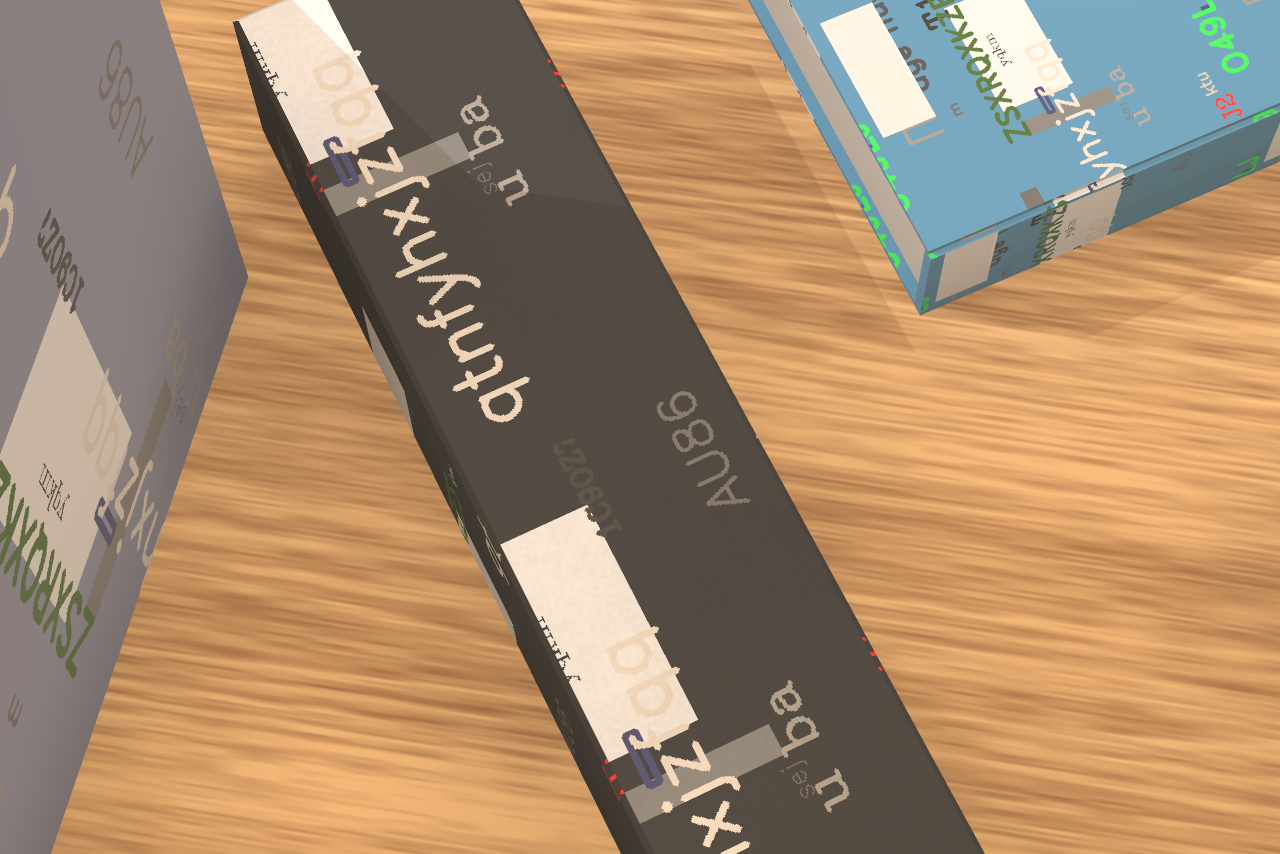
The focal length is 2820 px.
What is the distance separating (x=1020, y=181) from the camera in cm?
43.3

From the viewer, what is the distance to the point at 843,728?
385 millimetres

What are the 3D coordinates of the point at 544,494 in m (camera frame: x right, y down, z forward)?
(-0.014, 0.010, 0.399)

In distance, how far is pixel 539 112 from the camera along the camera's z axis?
1.384ft

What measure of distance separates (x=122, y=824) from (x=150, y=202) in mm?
95

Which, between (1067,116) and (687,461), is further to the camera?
(1067,116)

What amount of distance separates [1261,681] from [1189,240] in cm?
7.4

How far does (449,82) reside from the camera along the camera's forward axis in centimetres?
42.4

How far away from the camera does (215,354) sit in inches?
17.42

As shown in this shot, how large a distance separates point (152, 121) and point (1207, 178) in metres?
0.17

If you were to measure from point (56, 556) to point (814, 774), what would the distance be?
10.8 centimetres

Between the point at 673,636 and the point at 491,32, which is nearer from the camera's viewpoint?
the point at 673,636

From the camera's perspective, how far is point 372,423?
44.2cm

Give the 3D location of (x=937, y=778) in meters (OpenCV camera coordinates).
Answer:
(0.040, 0.048, 0.382)

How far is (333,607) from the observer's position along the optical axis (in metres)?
0.43

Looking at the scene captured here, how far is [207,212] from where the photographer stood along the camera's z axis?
16.50 inches

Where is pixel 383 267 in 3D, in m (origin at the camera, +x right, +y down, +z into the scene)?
(-0.038, -0.023, 0.412)

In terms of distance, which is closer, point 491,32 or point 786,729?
point 786,729

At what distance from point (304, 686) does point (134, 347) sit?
0.06 meters

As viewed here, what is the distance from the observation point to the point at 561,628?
391 mm

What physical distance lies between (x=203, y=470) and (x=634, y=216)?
0.08 m
